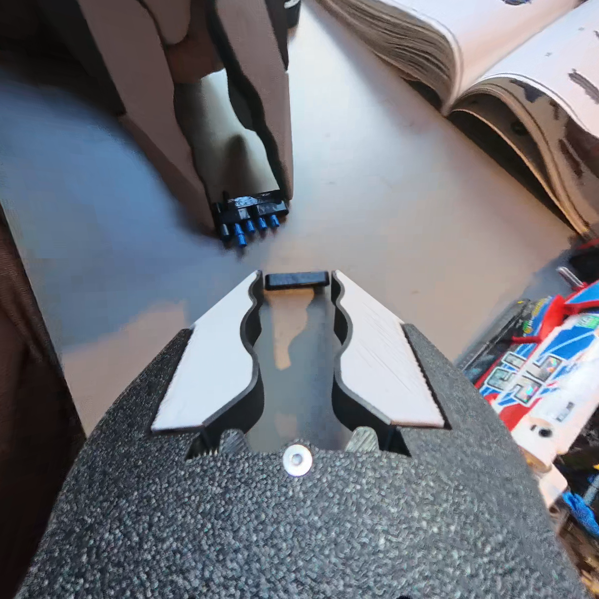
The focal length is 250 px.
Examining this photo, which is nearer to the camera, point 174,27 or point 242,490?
point 242,490

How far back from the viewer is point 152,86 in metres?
0.113

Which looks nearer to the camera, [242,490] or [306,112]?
[242,490]

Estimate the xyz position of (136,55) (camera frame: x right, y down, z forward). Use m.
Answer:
(-0.069, -0.104, 0.107)

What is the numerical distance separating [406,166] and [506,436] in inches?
7.58

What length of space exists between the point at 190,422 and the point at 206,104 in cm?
21.8

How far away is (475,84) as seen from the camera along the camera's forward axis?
0.598 ft

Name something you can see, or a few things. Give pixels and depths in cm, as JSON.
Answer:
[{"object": "flat black lego beam", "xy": [296, 279], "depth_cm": 14.9}, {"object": "open instruction book", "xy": [470, 65], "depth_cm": 19.2}, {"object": "pinned assembly", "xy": [249, 215], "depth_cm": 16.4}]

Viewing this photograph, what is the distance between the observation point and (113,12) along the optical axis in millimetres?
100

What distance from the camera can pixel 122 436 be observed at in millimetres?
59

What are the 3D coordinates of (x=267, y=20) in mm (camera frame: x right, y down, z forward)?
(-16, -135, 121)

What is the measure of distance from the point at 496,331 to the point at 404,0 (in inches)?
10.13

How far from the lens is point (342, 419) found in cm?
7.6

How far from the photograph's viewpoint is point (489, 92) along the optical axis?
0.179 meters

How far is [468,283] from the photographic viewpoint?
17.3 centimetres

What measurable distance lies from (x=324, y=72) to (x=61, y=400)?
0.316 m

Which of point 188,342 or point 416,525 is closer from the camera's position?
point 416,525

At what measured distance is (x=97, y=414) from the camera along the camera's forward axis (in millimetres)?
128
